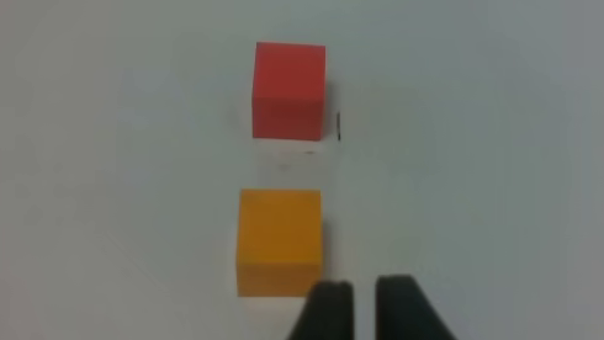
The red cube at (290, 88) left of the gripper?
Yes.
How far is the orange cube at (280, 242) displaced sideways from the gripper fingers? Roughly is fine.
21 millimetres left.
